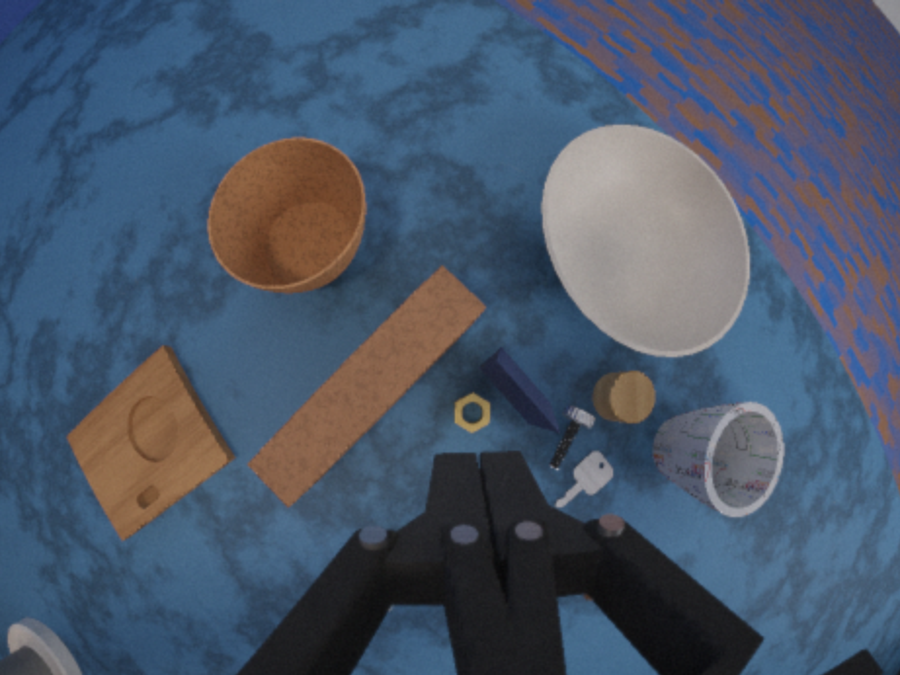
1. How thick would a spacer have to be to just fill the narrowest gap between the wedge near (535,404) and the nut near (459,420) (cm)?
1.0
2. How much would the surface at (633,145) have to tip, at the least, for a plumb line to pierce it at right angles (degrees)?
60
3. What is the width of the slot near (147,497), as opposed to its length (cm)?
1.0
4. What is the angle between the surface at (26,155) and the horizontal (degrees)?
0
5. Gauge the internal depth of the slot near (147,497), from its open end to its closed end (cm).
0.8
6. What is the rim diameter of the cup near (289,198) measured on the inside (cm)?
7.8
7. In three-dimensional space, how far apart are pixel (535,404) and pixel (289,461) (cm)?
11.4
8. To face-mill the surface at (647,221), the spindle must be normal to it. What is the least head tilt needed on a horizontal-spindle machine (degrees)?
89
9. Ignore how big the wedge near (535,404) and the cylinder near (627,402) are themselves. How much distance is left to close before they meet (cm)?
2.7
